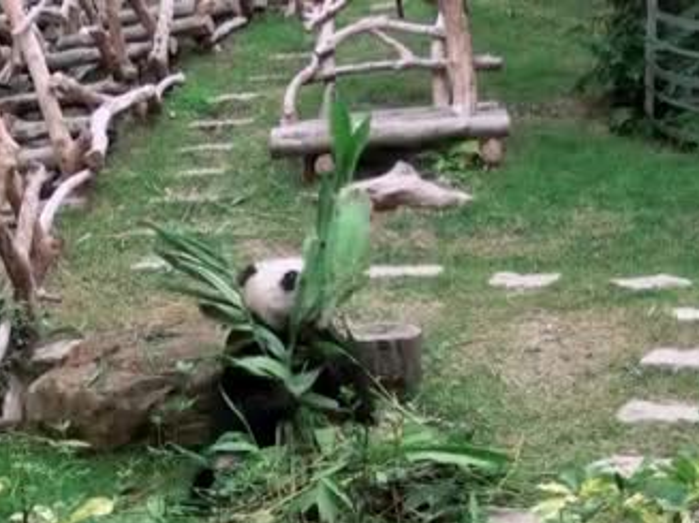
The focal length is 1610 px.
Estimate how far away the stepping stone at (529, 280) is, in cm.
775.8
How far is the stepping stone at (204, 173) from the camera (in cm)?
1014.1
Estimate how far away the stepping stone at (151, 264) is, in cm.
852.3
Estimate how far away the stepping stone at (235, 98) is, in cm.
1178.9
